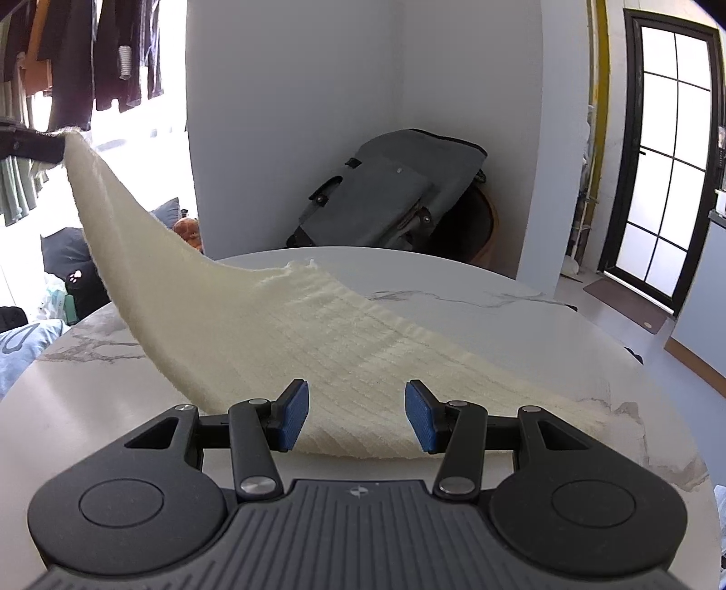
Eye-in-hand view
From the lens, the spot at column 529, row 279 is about seventy-eight centimetres away.
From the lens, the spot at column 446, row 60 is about sixty-seven centimetres away.
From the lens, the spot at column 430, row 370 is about twenty centimetres away.
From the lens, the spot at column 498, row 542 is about four centimetres away.
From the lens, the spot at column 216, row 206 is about eighty centimetres away.
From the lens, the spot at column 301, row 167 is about eighty-five centimetres away.
